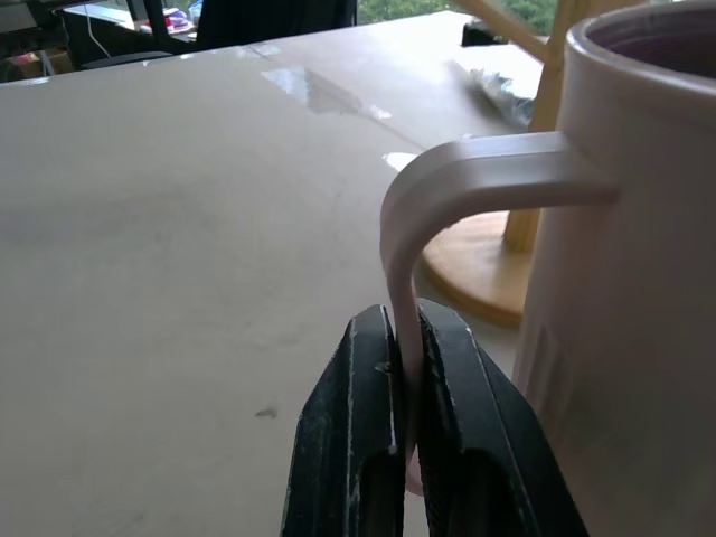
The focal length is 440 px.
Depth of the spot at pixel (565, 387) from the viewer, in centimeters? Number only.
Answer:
8.5
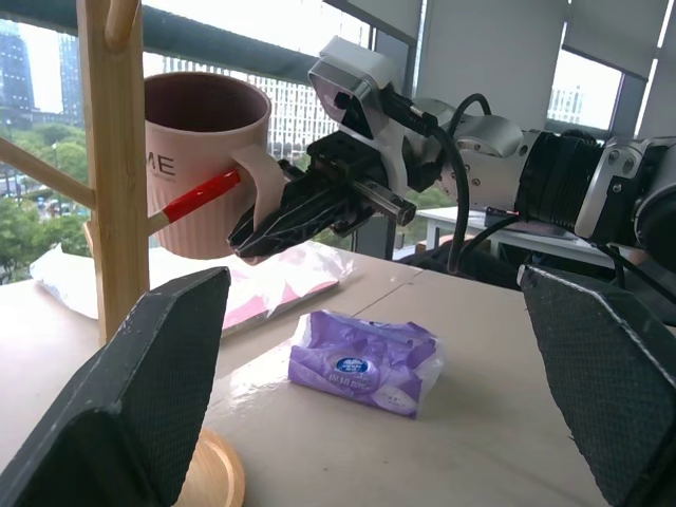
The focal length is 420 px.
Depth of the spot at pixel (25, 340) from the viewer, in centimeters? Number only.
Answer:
42.6
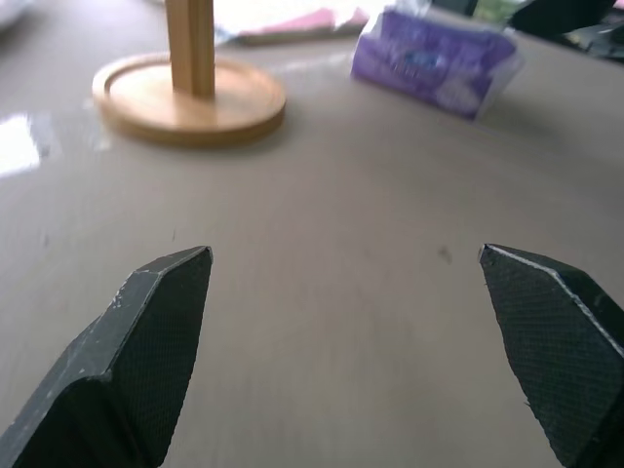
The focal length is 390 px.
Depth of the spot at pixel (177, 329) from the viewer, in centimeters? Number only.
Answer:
7.8
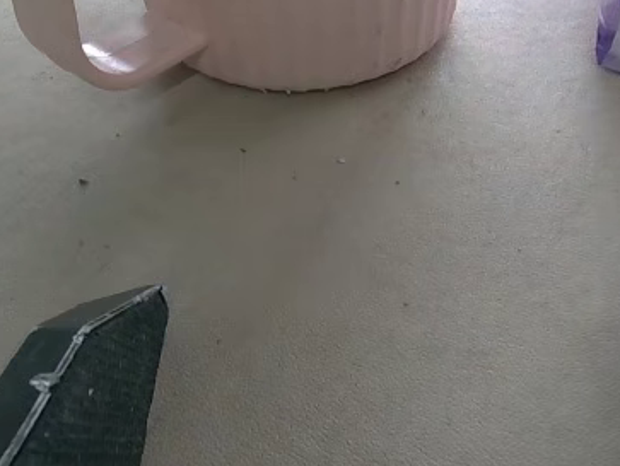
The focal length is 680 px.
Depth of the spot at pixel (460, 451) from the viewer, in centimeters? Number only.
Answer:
9.1
